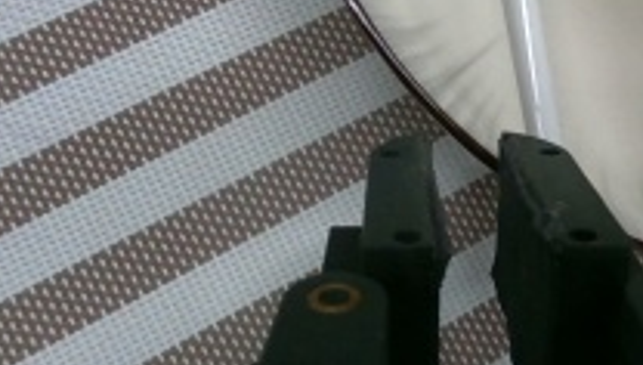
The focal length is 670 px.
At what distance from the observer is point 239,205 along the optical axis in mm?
136

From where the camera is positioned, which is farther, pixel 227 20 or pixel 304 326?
pixel 227 20

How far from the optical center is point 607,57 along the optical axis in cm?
13.2

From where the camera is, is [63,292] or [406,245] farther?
[63,292]

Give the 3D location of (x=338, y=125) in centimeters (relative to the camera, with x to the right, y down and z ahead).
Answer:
(0.4, -1.2, 13.8)

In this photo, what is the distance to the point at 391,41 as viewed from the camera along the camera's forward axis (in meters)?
0.108

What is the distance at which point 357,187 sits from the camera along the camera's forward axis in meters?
0.137

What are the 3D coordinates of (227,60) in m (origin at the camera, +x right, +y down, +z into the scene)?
(-0.019, -0.025, 0.138)

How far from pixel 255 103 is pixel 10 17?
5.0 cm

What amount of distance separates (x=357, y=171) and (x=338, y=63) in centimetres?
2.3

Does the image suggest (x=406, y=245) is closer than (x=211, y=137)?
Yes

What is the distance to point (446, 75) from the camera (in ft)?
0.388

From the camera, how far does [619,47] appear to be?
133 mm

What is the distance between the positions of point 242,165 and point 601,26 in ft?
0.262

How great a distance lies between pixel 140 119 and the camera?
0.137 meters

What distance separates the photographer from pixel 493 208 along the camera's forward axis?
13.7cm

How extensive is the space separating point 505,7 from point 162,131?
0.073m

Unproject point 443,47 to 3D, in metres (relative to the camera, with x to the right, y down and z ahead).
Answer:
(0.023, -0.026, 0.124)

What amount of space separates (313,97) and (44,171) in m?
0.054

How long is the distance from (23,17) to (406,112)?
0.078 metres

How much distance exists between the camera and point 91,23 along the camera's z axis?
0.138m
